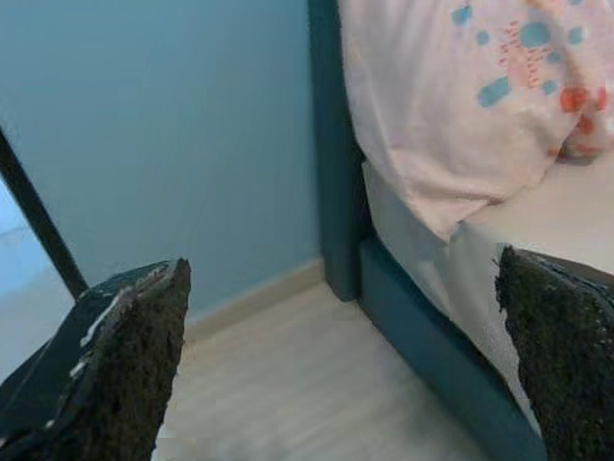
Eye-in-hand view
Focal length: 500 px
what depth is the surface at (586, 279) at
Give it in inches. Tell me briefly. Estimated at 3.1 inches.
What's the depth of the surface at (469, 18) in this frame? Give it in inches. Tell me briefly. 21.1 inches.
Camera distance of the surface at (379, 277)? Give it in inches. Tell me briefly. Looks like 31.8 inches.
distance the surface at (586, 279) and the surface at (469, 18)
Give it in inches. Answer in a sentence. The distance is about 20.9 inches.
